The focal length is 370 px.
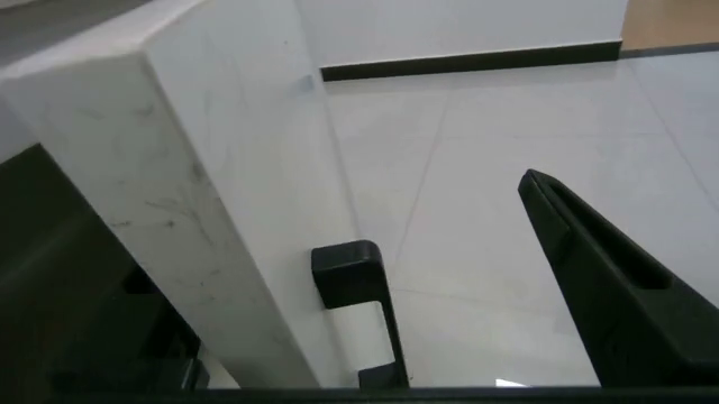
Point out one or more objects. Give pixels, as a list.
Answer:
- black handle [360, 297]

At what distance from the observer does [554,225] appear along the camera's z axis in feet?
0.331
